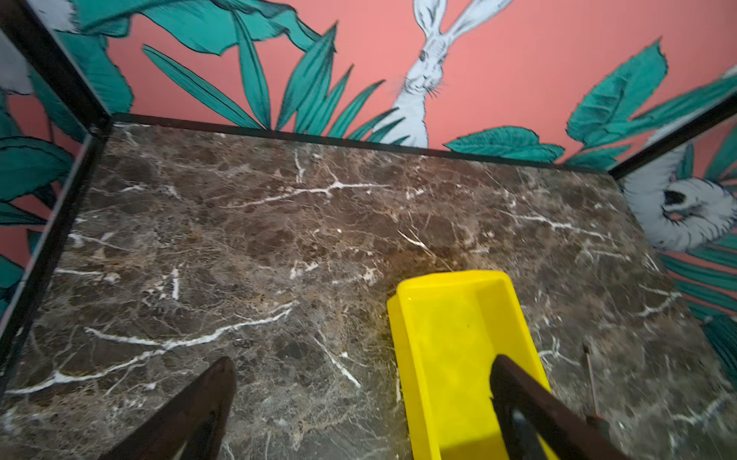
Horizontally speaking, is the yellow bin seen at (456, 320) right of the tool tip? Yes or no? Yes.
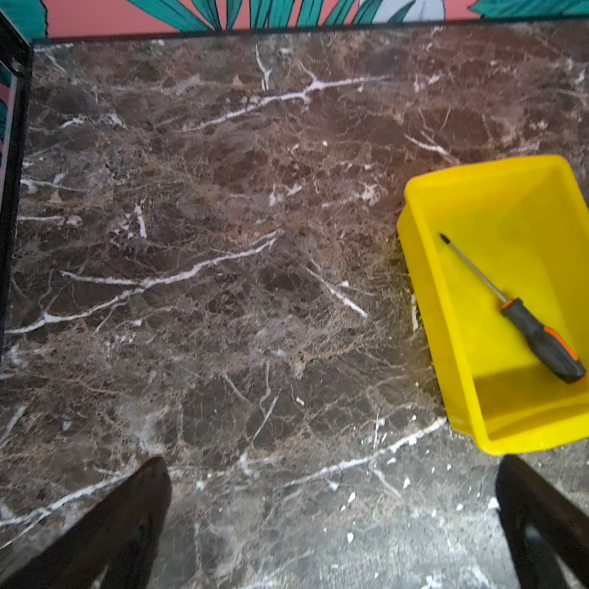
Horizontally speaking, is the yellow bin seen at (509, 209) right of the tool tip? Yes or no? Yes.
